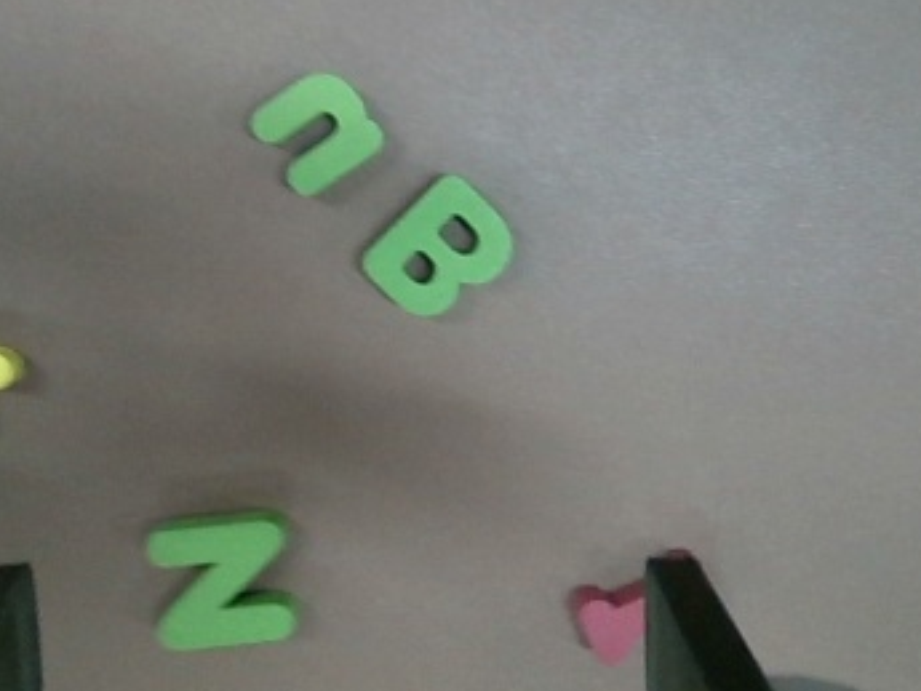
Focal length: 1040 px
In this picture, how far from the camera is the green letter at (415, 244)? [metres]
0.236 m

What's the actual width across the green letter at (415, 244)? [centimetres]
3.0 cm

